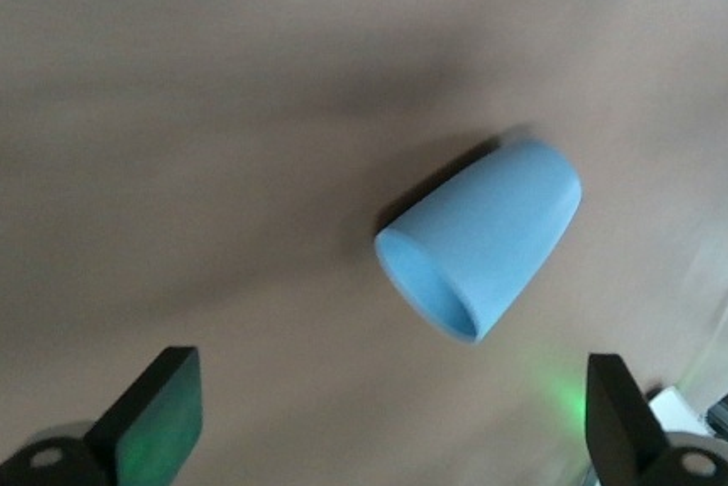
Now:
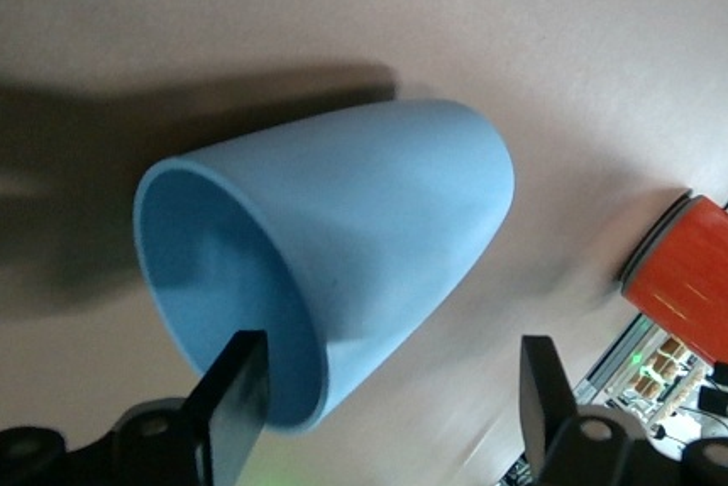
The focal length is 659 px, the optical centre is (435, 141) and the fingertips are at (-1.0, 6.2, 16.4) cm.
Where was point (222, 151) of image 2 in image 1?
[407, 217]
